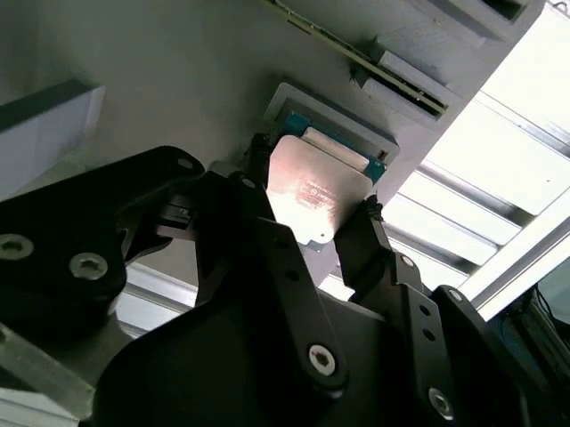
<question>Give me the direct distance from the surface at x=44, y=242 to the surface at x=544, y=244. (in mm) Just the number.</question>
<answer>228</answer>
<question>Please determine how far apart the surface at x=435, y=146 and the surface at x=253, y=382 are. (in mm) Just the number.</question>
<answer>143</answer>
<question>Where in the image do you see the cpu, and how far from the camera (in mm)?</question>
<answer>x=307, y=183, 142 mm</answer>
